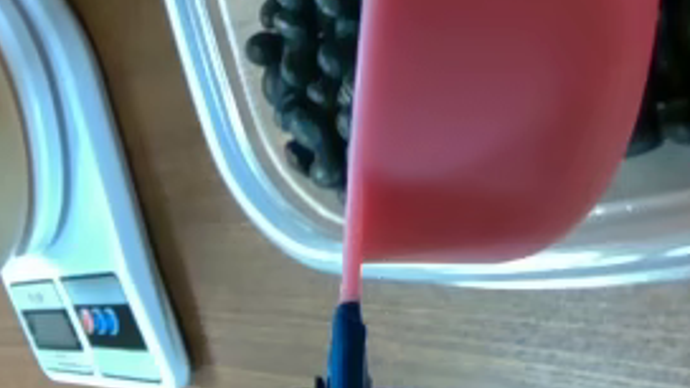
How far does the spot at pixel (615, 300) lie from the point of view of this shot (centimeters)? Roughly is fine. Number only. 21
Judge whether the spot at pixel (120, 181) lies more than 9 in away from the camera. Yes.
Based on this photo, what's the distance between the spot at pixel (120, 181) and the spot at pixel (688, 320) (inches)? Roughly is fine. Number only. 10
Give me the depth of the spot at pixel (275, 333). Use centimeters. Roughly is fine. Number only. 33
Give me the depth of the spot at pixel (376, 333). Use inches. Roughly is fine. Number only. 11
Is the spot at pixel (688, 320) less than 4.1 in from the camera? No.
